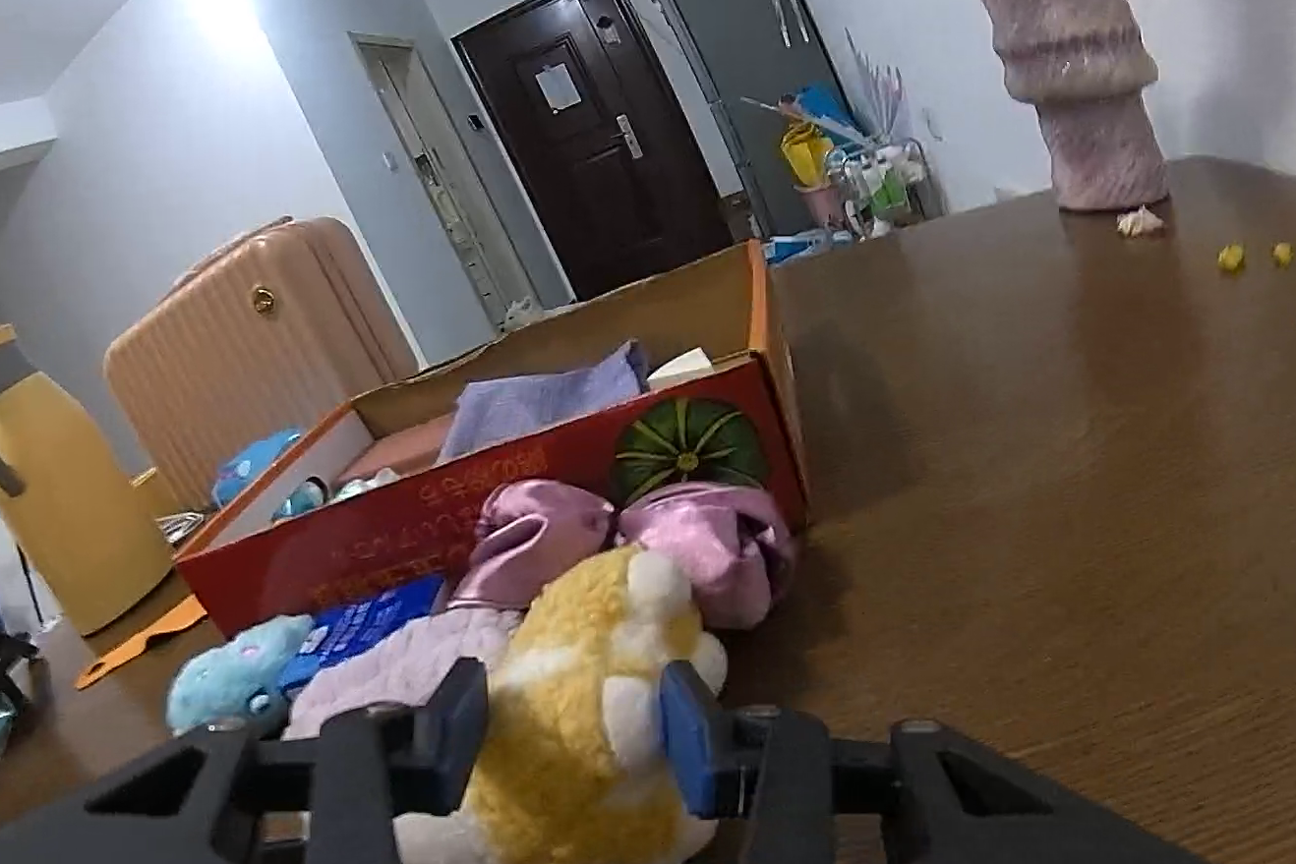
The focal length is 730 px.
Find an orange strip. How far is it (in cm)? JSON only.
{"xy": [140, 644], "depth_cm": 49.1}
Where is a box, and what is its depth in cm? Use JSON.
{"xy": [533, 464], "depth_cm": 26.9}
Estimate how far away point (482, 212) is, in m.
3.994
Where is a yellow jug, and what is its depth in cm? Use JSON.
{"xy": [61, 487], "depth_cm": 54.7}
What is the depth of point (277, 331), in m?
0.615
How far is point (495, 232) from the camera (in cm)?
403.7
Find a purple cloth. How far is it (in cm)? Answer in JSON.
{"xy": [543, 398], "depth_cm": 44.7}
